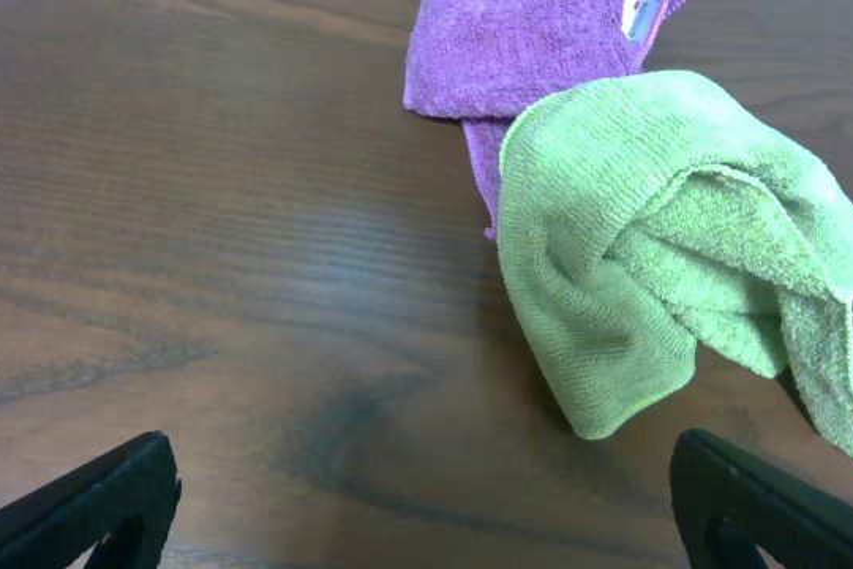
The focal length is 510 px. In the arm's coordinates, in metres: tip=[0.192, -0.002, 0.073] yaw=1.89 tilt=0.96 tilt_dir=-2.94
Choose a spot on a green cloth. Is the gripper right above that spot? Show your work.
Green cloth: at (684, 236)
Going straight down, the gripper lands at: (370, 516)
Gap right in the picture ~ 0.089 m
Gap up in the picture ~ 0.078 m
Picture right, in the arm's axes = (cos(yaw), sin(yaw)) = (cos(1.89), sin(1.89)) = (-0.314, 0.949)
Picture up, in the arm's axes = (-sin(yaw), cos(yaw)) = (-0.949, -0.314)
Move = gap right * picture right + gap up * picture up = 0.089 * (-0.314, 0.949) + 0.078 * (-0.949, -0.314) = (-0.102, 0.060) m
Goal = tip + move = (0.192, -0.002) + (-0.102, 0.060) = (0.090, 0.058) m
Distance to move = sqrt((-0.102)**2 + 0.060**2) = 0.118 m
Lined up (within 0.02 m)? 0.118 >= 0.02, so no
